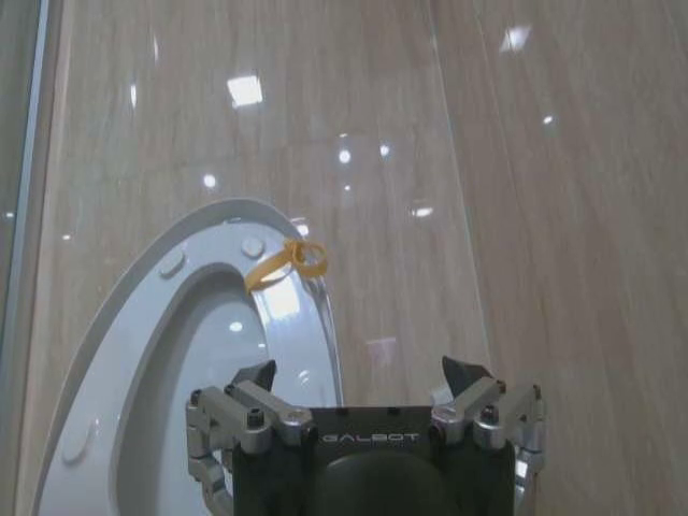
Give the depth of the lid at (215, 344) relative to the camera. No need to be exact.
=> I'd say 52 cm.
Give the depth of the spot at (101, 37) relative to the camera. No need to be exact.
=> I'd say 102 cm.
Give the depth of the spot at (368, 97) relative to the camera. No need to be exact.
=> I'd say 92 cm.
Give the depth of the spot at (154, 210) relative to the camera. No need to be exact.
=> I'd say 88 cm.
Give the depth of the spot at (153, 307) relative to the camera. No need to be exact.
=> I'd say 51 cm.
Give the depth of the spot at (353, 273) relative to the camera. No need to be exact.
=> I'd say 82 cm.
